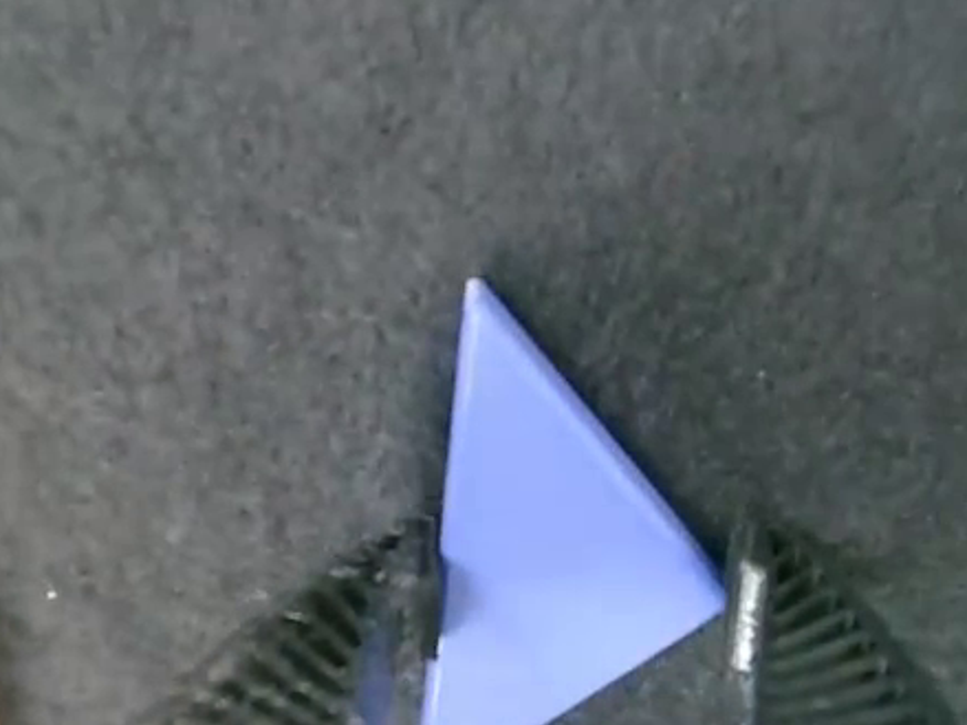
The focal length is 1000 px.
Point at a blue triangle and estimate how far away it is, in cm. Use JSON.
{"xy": [578, 576], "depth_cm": 11.3}
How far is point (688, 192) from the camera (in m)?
0.101
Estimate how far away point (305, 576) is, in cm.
12.1
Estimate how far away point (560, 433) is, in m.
0.107
